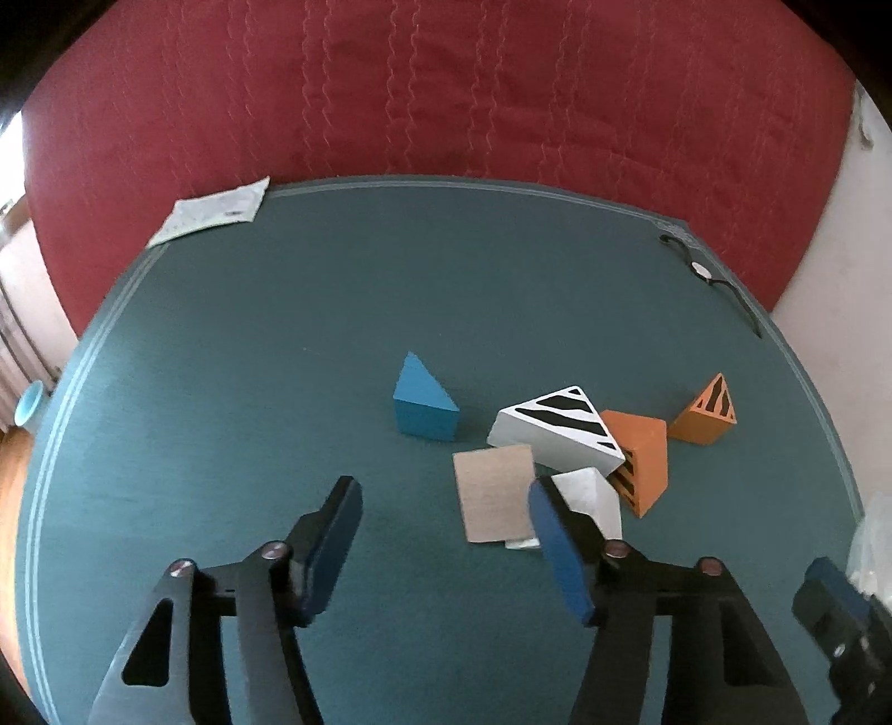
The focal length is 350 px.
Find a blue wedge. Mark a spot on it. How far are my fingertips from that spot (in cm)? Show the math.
Where the fingertips would meet: at (446, 482), depth ≈ 13.1 cm
Blue wedge: at (424, 405), depth ≈ 13.5 cm
Ahead = object depth - fingertip depth = 13.5 - 13.1 = 0.4 cm
Right of the fingertips ≈ -0.8 cm
Down from the fingertips ≈ -3.0 cm
Distance = √(ahead² + right² + down²) = √(0.4² + (-0.8)² + (-3.0)²) = 3.1 cm
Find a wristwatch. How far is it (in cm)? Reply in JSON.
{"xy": [703, 271], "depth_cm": 30.9}
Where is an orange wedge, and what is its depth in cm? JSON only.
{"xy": [641, 458], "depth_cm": 13.4}
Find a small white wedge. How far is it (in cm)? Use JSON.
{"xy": [591, 497], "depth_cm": 11.8}
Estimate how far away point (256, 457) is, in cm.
14.3
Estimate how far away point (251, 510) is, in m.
0.13
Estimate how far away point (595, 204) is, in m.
0.38
